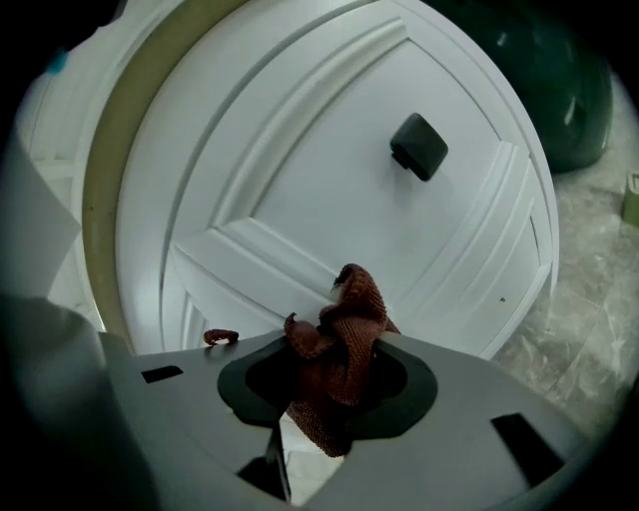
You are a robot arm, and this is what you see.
Query: what's the real distance the point at (271, 353) to the point at (308, 390)
Result: ~1.4 inches
Query: Calculate the distance from the point at (343, 330) to the point at (292, 331).
Result: ~1.2 inches
Query: Estimate how far from the lens the point at (368, 355) is.
Result: ~2.9 inches
Query: At what distance from the camera does the point at (308, 390) appear?
Result: ~2.8 inches
Query: What's the range from the camera to the point at (275, 344)?
Result: ~3.0 inches
Query: From where this photo was taken, how far away is the point at (271, 353)?
Result: ~2.6 inches
Query: Estimate depth: the point at (350, 322).
Result: ~3.2 inches
